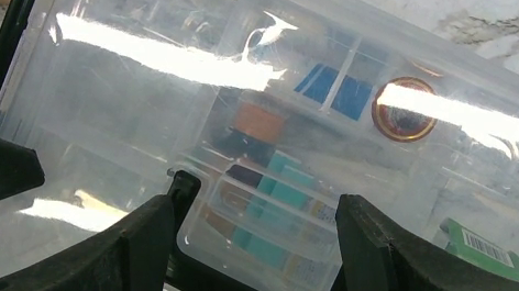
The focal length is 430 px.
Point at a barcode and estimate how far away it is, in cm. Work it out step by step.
Pixel: (472, 238)
Edges: (463, 235), (510, 259)
Size in pixels = sqrt((510 - 463)^2 + (259 - 235)^2) = 53 px
Actual size ≈ 1.9 cm
Distance = focal length * actual size / size in pixels = 430 * 1.9 / 53 = 15.4 cm
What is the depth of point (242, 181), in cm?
15.7
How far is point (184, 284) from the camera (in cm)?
15.9
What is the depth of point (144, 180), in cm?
16.0
